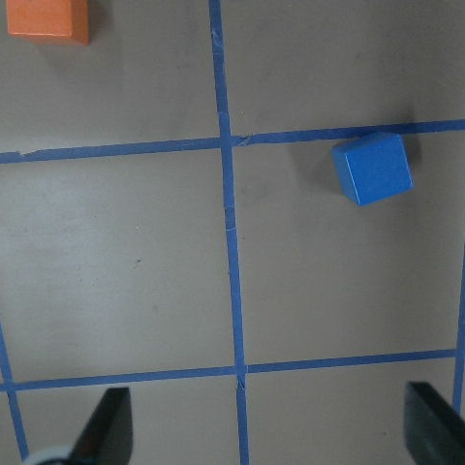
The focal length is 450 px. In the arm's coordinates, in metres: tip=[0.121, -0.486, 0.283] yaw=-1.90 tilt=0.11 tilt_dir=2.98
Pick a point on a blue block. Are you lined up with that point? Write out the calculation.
Blue block: pixel (370, 164)
Going straight down, the gripper lands at: (239, 235)
Gap right in the picture ≈ 0.110 m
Gap up in the picture ≈ 0.070 m
Picture right, in the arm's axes = (cos(yaw), sin(yaw)) = (cos(-1.90), sin(-1.90)) = (-0.323, -0.946)
Picture up, in the arm's axes = (-sin(yaw), cos(yaw)) = (0.946, -0.323)
Move = gap right * picture right + gap up * picture up = 0.110 * (-0.323, -0.946) + 0.070 * (0.946, -0.323) = (0.031, -0.127) m
New position = tip + move = (0.121, -0.486) + (0.031, -0.127) = (0.152, -0.613) m
Distance to move = sqrt(0.031^2 + (-0.127)^2) = 0.131 m
Lined up (within 0.02 m)? 0.131 >= 0.02, so no
